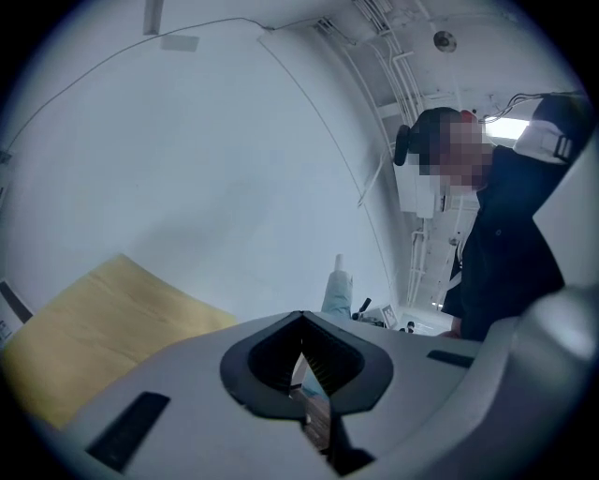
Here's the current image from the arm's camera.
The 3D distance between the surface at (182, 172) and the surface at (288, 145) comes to 60.5 cm.
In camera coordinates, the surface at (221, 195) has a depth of 59.1 cm.
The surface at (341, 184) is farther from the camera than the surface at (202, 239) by 57.5 cm.
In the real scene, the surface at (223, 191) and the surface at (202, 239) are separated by 23.9 cm, point to point.
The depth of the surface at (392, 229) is 230.5 cm.
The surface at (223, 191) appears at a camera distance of 59.3 cm.
